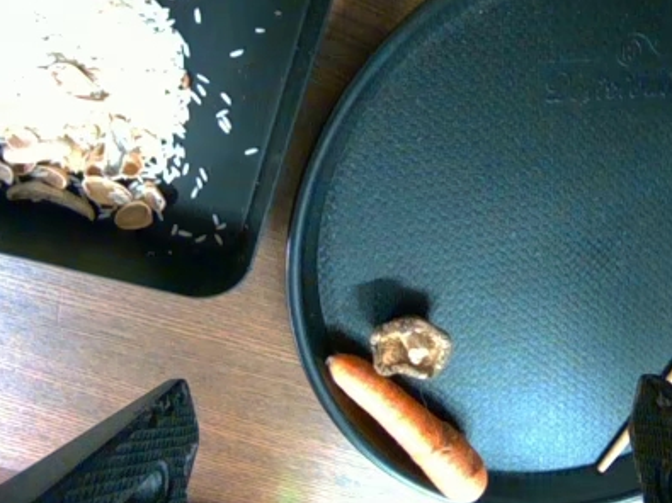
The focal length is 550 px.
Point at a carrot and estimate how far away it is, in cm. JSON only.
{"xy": [434, 442], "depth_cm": 32.7}
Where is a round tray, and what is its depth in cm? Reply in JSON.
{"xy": [599, 116], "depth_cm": 30.4}
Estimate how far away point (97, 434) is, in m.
0.073
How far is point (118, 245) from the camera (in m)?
0.273
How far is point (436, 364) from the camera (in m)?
0.320
